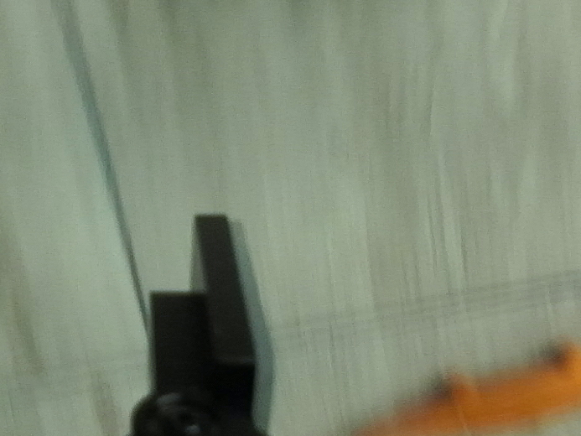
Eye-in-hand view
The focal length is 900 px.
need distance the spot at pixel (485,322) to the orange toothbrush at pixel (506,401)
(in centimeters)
3.7cm
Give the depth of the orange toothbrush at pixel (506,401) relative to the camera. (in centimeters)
40.7cm
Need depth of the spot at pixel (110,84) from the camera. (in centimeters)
35.3cm
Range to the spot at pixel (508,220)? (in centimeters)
39.2cm
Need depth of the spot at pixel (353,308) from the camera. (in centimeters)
38.7cm
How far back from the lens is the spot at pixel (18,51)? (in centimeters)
34.4cm
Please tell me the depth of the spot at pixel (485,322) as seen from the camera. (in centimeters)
39.9cm
